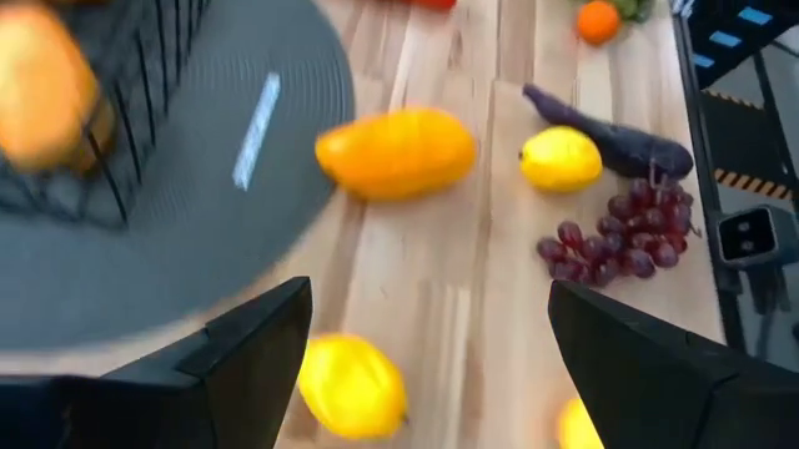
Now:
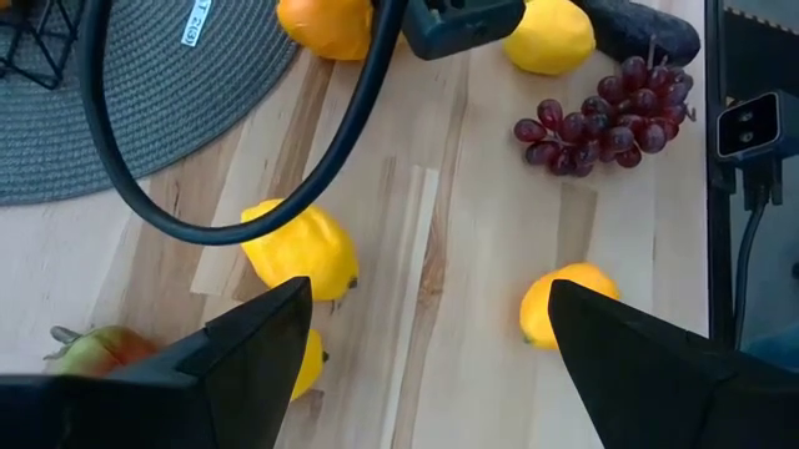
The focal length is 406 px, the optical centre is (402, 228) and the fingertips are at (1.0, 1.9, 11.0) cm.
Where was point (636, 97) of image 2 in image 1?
[645, 217]
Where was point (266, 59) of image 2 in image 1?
[307, 193]
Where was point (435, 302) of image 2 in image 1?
[475, 429]
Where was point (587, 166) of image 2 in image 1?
[607, 278]
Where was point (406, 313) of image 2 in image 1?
[449, 442]
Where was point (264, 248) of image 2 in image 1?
[321, 391]
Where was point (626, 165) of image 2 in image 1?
[642, 276]
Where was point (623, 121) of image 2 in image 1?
[637, 242]
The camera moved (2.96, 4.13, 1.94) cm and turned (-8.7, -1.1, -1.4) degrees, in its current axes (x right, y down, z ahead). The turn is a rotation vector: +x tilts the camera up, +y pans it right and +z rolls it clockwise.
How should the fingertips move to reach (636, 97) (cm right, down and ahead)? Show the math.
In image 1: (645, 217)
Lens distortion: small
Corrected for the turn = (645, 217) rotated by (8.7, 1.1, 1.4) degrees = (660, 160)
Shift in y = 160 − 97 = 63 px
Pixels from centre = 160 − 228 = -68 px
Depth = (focal length × move down − pixels from centre × move ahead) ÷ shift = (406 × 4.13 − (-68) × 1.94) ÷ 63 = (1676.78 − (-131.92)) ÷ 63 = 1808.7 ÷ 63 = 28.7 cm
Right of the camera ≈ 16.8 cm
Down from the camera ≈ -9.3 cm
From the fingertips = (right, down, depth) − fingertips = (16.8, -9.3, 28.7) − (1.0, 1.9, 11.0) = (15.8, -11.2, 17.7) cm
Is that point where the fingertips would close? no
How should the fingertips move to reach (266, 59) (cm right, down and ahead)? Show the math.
In image 1: (307, 193)
Lens distortion: small
Corrected for the turn = (307, 193) rotated by (8.7, 1.1, 1.4) degrees = (315, 128)
Shift in y = 128 − 59 = 69 px
Pixels from centre = 128 − 228 = -100 px
Depth = (focal length × move down − pixels from centre × move ahead) ÷ shift = (406 × 4.13 − (-100) × 1.94) ÷ 69 = (1676.78 − (-194)) ÷ 69 = 1870.78 ÷ 69 = 27.1 cm
Right of the camera = (x − centre x) × depth ÷ focal length = (266 − 402) × 27.1 ÷ 406 = -9.1 cm
Down from the camera = (y − centre y) × depth ÷ focal length = (59 − 228) × 27.1 ÷ 406 = -11.3 cm
From the fingertips = (right, down, depth) − fingertips = (-9.1, -11.3, 27.1) − (1.0, 1.9, 11.0) = (-10.1, -13.2, 16.1) cm
Is that point where the fingertips would close? no
